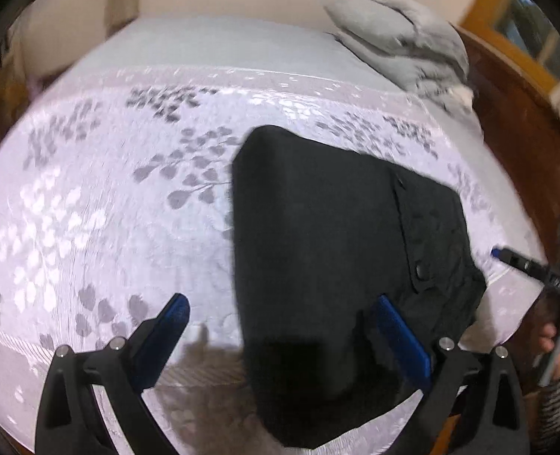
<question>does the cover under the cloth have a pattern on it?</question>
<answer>Yes, the cover has a pattern on it.</answer>
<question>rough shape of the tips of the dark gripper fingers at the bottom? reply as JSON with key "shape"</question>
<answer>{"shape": "rounded"}</answer>
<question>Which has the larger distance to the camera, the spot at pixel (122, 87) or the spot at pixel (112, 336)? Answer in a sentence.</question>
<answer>The spot at pixel (122, 87) is further.</answer>
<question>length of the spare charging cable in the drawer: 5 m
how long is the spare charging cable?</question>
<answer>The spare charging cable is 5 m long.</answer>
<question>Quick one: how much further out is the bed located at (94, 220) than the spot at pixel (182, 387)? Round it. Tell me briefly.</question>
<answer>Close to 5 centimetres.</answer>
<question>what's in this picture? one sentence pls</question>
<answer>A dark piece of fabric, possibly a folded garment, lies on a pale patterned bedspread, with dark gripper fingers at the bottom edge and a hand partly visible at the right.</answer>
